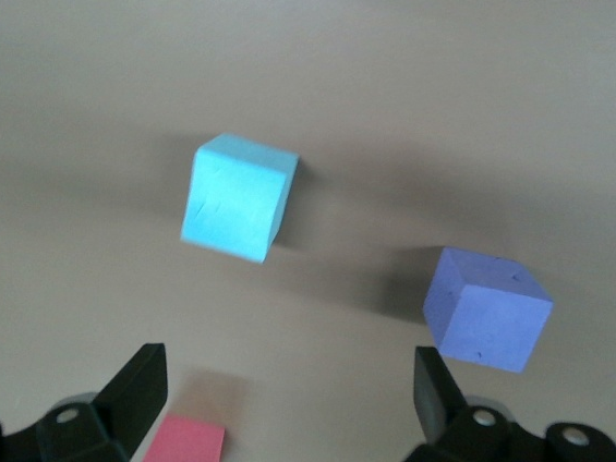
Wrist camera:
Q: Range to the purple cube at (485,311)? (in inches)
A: Depth: 11.0 in.
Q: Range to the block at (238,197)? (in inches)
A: Depth: 10.8 in.
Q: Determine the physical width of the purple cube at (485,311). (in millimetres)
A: It measures about 88 mm.
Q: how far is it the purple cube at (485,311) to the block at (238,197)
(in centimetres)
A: They're about 18.0 cm apart.
